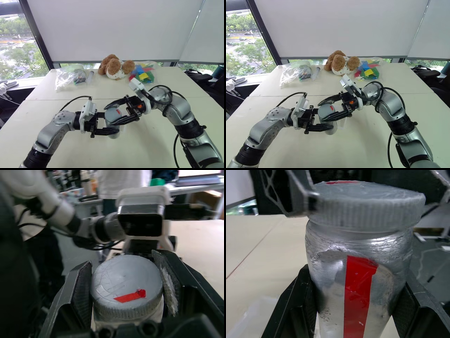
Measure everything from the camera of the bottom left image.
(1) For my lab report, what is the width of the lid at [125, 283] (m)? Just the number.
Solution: 0.042
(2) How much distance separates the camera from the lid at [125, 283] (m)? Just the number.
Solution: 0.082
